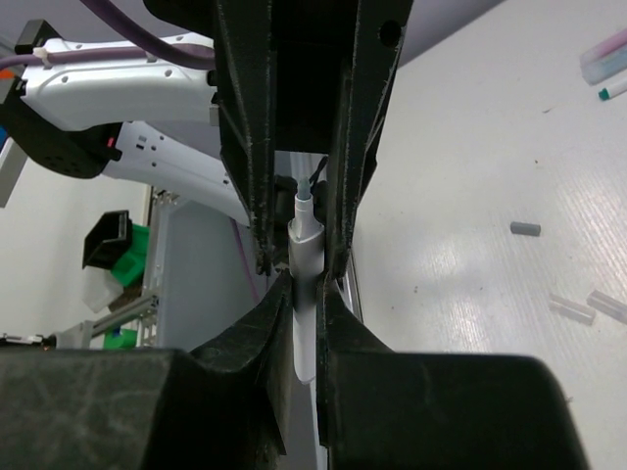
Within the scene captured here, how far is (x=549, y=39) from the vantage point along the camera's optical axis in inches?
20.32

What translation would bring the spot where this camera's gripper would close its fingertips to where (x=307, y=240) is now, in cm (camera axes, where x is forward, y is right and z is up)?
(-2.2, 0.1, 1.6)

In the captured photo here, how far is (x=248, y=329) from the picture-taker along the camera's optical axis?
0.291 ft

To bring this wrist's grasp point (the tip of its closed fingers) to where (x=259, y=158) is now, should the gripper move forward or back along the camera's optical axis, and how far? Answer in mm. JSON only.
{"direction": "back", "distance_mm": 24}

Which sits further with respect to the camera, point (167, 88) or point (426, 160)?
point (426, 160)

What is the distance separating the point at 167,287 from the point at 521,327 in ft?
2.446

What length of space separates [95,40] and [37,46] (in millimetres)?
339

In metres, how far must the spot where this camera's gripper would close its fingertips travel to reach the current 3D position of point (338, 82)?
0.082

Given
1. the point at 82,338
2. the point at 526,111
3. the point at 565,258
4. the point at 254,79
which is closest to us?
the point at 254,79

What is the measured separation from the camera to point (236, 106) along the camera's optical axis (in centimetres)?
12.6

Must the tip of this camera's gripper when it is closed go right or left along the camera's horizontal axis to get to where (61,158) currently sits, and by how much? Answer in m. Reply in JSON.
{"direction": "left", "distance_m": 0.252}

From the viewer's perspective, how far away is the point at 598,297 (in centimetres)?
38.6

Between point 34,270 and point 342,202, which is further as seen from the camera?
point 34,270

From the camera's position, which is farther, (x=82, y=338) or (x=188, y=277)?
(x=82, y=338)

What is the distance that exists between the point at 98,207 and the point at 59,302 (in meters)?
0.480

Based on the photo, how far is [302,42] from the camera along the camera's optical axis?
148 millimetres

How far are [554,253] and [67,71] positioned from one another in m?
0.504

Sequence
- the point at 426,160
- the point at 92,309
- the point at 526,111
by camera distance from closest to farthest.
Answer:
the point at 526,111
the point at 426,160
the point at 92,309

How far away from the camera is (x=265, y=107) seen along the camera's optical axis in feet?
0.405

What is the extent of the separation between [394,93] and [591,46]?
11.04 inches

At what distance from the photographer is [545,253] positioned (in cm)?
43.0

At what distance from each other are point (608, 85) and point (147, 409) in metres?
0.579

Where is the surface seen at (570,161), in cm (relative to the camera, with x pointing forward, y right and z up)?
(44.7, 29.3, 8.5)

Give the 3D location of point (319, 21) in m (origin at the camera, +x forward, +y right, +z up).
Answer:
(0.143, 0.000, 0.080)

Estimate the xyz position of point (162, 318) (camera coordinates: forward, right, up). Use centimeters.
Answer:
(85.2, -35.3, -19.0)

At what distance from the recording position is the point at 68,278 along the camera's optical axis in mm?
1754

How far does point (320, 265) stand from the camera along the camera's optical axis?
0.448 feet
